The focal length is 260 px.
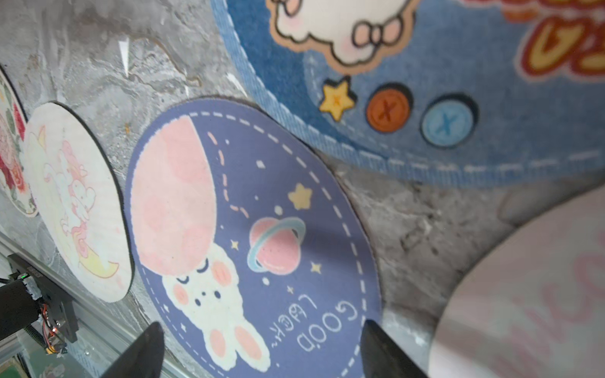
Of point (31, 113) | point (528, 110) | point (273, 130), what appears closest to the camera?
point (528, 110)

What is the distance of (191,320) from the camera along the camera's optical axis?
0.177 meters

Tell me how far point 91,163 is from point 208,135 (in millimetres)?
133

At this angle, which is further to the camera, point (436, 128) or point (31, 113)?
point (31, 113)

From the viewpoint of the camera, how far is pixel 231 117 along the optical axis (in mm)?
120

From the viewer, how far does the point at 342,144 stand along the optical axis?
0.337ft

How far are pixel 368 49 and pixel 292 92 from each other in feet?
0.099

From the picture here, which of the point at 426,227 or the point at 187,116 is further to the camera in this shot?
the point at 187,116

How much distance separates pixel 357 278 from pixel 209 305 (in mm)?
105

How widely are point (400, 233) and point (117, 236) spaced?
0.211 metres

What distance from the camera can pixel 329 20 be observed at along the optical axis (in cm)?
9.3

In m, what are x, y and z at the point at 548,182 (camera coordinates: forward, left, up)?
(0.083, -0.068, 0.002)

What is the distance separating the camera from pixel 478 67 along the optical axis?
8.2 centimetres

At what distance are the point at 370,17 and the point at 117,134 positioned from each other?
169 millimetres

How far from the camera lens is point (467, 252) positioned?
9.5cm

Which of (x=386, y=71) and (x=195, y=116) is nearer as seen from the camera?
(x=386, y=71)

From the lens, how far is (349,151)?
10.2 centimetres

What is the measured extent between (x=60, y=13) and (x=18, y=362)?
79.1 cm

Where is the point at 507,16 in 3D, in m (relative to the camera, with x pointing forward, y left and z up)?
(0.077, -0.053, 0.043)

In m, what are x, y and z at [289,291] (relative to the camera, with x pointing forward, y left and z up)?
(0.132, 0.008, -0.049)

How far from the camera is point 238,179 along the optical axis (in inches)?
5.03

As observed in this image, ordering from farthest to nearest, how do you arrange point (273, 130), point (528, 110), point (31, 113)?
point (31, 113) > point (273, 130) > point (528, 110)

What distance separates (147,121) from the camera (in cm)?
14.6
